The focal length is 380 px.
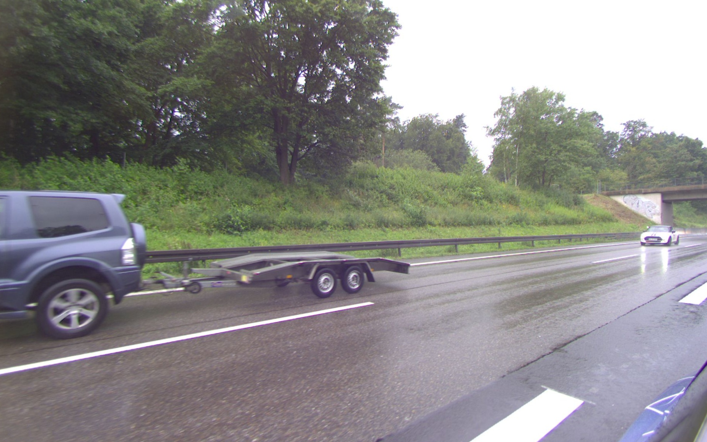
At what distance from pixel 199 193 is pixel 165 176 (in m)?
1.59

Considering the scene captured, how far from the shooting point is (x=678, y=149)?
245 feet

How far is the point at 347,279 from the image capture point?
7.76m

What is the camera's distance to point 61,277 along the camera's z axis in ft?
15.8

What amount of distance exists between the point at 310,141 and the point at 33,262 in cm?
2439

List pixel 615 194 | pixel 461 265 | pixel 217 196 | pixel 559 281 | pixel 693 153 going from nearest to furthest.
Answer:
pixel 559 281
pixel 461 265
pixel 217 196
pixel 615 194
pixel 693 153

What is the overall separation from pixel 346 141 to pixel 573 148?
30.6m

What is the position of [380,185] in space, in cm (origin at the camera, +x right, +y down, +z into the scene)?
(178, -220, 2455)

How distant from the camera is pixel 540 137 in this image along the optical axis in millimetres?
40944

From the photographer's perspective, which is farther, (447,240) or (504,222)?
(504,222)

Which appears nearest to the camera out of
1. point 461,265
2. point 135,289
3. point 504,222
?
point 135,289

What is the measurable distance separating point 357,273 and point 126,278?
4251 mm

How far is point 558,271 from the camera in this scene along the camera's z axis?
1133cm

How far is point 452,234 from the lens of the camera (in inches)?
802

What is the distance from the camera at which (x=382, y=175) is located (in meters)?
26.9

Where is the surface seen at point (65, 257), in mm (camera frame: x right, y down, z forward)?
(-3669, 446, 4844)

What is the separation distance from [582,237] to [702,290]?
73.1 feet

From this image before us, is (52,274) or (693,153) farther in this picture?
(693,153)

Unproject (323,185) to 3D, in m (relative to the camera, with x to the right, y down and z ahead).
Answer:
(-1.77, -1.98, 22.11)

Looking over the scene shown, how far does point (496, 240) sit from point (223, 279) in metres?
16.7

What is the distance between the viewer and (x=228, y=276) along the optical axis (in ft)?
24.5

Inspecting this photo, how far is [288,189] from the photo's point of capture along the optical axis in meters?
21.3
